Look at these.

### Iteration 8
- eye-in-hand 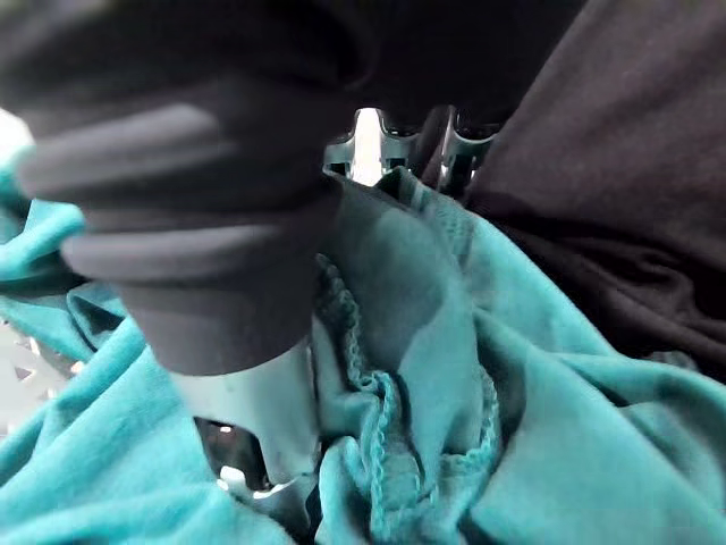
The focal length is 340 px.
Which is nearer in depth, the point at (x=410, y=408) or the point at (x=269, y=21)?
the point at (x=269, y=21)
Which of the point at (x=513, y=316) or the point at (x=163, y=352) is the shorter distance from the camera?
the point at (x=163, y=352)
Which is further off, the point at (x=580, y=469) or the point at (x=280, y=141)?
the point at (x=580, y=469)

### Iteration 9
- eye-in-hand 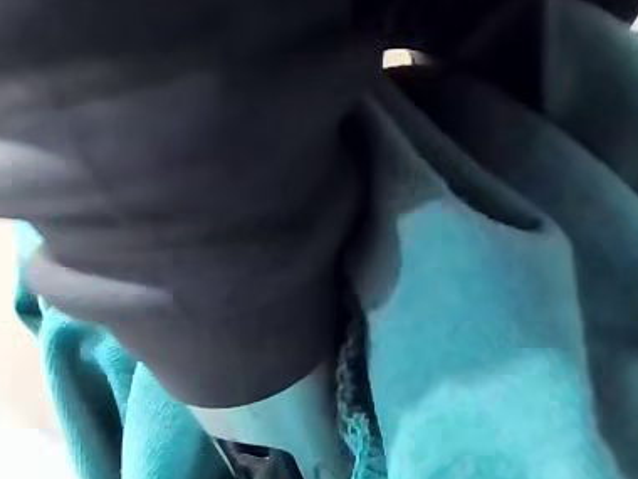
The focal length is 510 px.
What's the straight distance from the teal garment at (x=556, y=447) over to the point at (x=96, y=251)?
about 57 mm
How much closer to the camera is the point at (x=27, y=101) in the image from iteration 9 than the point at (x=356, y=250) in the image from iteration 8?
38 mm
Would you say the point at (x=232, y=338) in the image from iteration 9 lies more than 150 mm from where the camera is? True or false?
false
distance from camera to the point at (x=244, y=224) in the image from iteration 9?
about 58 mm
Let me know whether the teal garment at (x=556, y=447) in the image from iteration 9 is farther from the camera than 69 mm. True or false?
false
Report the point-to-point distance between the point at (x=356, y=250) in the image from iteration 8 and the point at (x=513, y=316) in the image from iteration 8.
about 53 mm
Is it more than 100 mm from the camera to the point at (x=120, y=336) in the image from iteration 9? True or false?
false
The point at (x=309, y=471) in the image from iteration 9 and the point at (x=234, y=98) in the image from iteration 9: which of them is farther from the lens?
the point at (x=309, y=471) in the image from iteration 9
